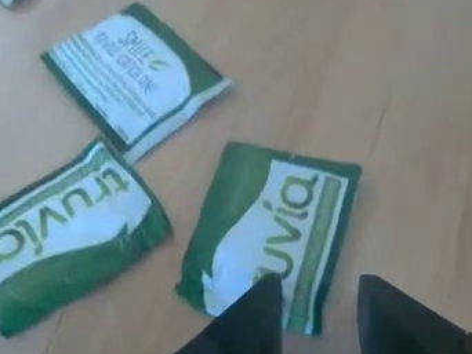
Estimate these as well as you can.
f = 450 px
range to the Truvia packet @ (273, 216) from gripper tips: 26 mm.
